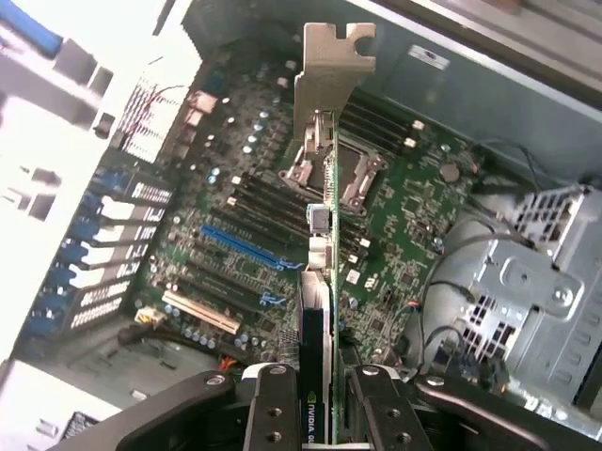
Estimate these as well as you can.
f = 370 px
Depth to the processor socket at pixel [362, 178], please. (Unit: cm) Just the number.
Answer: 39
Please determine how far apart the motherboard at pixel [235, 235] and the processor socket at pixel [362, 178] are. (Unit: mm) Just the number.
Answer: 148
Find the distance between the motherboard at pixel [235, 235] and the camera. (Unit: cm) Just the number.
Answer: 40
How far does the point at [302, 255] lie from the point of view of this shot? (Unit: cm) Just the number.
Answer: 40
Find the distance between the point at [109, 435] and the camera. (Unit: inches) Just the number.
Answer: 3
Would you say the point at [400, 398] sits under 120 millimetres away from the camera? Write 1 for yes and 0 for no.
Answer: 1
